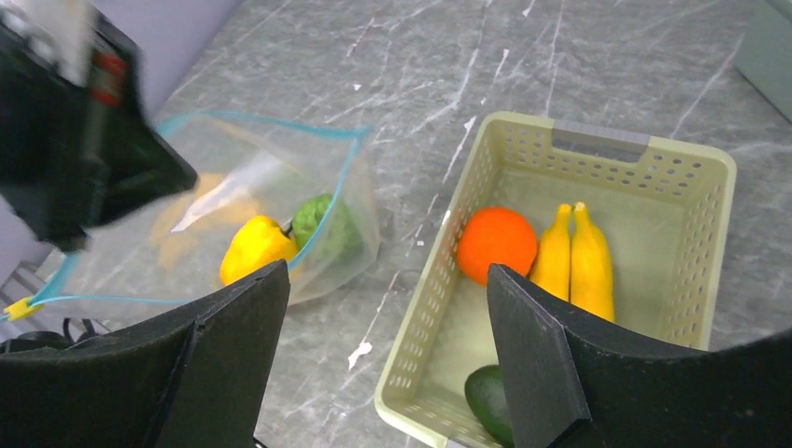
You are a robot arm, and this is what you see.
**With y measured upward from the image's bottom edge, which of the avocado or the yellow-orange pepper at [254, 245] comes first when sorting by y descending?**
The yellow-orange pepper.

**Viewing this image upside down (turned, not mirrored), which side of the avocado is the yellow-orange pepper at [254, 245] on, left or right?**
Right.

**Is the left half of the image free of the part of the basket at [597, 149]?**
Yes.

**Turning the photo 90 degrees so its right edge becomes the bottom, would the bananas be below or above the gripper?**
Below.

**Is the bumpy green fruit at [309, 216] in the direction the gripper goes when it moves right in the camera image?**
No.

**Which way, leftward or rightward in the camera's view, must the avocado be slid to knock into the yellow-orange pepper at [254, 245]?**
Leftward.

